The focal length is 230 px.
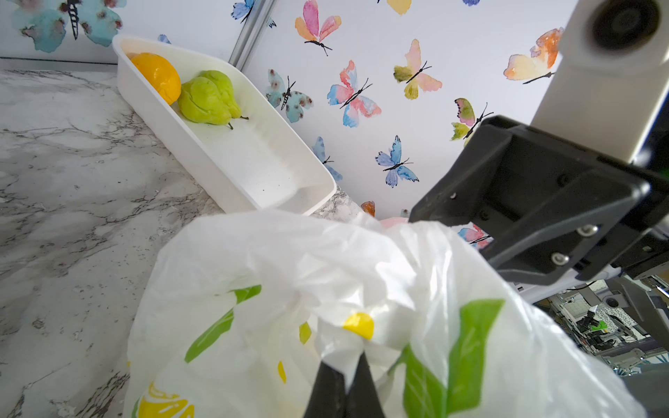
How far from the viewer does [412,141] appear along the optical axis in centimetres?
66.1

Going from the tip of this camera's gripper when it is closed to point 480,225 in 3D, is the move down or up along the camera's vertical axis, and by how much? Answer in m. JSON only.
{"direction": "up", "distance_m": 0.043}

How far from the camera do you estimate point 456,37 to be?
54.2 cm

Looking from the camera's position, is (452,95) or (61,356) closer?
(61,356)

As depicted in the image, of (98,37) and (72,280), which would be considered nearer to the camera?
(72,280)

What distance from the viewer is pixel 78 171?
0.258 metres

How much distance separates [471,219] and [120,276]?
31.9 cm

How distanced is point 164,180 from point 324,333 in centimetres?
34.6

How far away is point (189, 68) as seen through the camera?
42.6 centimetres

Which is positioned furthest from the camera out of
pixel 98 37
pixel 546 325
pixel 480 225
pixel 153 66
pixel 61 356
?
pixel 98 37

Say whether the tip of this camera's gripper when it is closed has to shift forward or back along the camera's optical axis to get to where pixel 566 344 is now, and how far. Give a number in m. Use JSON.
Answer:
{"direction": "back", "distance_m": 0.022}

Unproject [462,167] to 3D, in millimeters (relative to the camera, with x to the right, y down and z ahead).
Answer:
(72, -25, 135)

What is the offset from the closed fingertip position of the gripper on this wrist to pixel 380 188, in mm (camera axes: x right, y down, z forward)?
(136, -121, 644)

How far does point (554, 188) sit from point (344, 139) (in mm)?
615

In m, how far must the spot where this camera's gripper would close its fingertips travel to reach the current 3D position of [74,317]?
0.244

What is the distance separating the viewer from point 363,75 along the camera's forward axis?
0.620m

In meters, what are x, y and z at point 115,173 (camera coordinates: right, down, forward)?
(-0.269, -0.045, 0.283)

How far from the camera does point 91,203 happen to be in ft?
0.818

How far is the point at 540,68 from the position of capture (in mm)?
530

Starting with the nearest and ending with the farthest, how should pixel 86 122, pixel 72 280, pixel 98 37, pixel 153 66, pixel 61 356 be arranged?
pixel 61 356 → pixel 72 280 → pixel 86 122 → pixel 153 66 → pixel 98 37

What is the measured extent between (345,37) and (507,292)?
678mm

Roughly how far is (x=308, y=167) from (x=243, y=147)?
5.43 inches

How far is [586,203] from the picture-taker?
10.4cm

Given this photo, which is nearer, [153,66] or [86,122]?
[86,122]

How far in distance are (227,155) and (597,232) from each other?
47.0 cm

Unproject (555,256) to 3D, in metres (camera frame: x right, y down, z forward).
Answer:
(0.116, 0.021, 0.124)

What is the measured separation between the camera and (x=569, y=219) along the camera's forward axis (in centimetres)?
10.3
